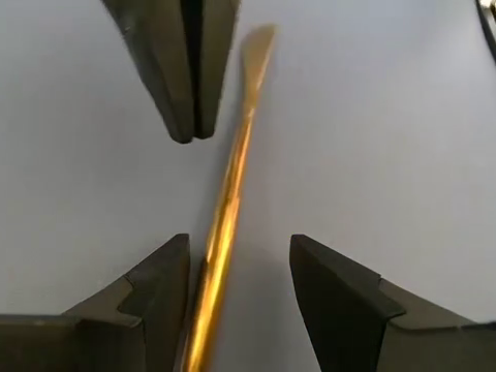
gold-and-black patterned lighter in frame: No.
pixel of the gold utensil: (x=231, y=196)
